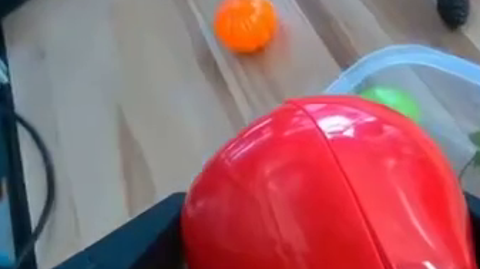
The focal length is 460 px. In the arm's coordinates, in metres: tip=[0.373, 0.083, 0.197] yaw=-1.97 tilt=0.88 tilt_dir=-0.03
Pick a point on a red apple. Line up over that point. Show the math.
Red apple: at (335, 239)
Where the gripper would land: (325, 212)
Gap right in the picture ≈ 0.011 m
Gap up in the picture ≈ -0.014 m
Picture right, in the arm's axes = (cos(yaw), sin(yaw)) = (cos(-1.97), sin(-1.97)) = (-0.389, -0.921)
Picture up, in the arm's axes = (-sin(yaw), cos(yaw)) = (0.921, -0.389)
Move = gap right × picture right + gap up × picture up = 0.011 × (-0.389, -0.921) + (-0.014) × (0.921, -0.389) = (-0.017, -0.005) m
New position = tip + move = (0.373, 0.083) + (-0.017, -0.005) = (0.356, 0.078) m
Length of the move = √((-0.017)² + (-0.005)²) = 0.018 m
Already lined up (within 0.02 m)? 0.018 < 0.02, so yes
